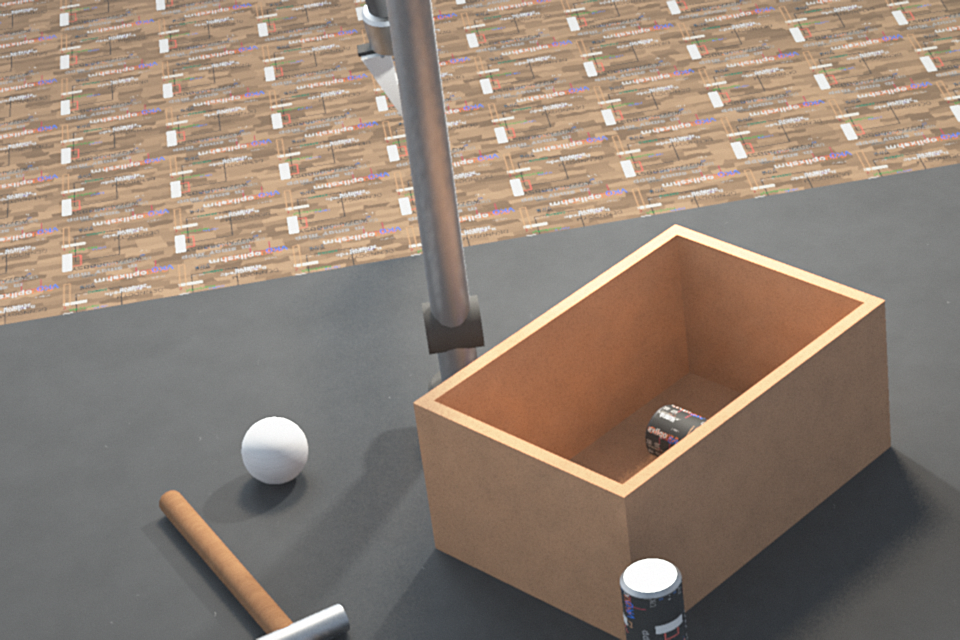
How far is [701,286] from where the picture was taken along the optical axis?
9.089ft

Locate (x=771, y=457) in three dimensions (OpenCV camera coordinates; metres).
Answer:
(0.270, 0.128, 2.551)

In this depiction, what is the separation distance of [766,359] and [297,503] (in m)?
0.490

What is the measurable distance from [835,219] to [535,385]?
0.566 meters

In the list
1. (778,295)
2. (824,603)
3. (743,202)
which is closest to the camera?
(824,603)

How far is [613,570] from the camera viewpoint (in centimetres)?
245.9

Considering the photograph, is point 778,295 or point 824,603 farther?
point 778,295

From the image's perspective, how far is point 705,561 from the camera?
252.2 centimetres

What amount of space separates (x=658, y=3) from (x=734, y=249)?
2.758 meters

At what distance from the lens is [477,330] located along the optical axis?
276.7 centimetres

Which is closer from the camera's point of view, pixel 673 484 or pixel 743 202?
pixel 673 484

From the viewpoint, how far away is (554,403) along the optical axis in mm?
2695

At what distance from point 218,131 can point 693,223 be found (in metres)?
2.214

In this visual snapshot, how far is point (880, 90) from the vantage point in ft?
16.462

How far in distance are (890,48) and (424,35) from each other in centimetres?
278.7

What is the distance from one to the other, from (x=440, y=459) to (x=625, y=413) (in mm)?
287

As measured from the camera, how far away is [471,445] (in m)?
2.524

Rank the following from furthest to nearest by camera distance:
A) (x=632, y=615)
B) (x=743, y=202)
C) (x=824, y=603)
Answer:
1. (x=743, y=202)
2. (x=824, y=603)
3. (x=632, y=615)

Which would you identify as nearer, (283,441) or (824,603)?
(824,603)

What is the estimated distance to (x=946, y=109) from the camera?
493.0 cm

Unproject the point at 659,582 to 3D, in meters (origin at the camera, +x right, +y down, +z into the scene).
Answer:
(0.153, 0.224, 2.348)

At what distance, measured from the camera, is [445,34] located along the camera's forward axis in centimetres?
541.5

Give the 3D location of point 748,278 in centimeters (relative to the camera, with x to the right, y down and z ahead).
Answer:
(26.5, -4.1, 271.5)
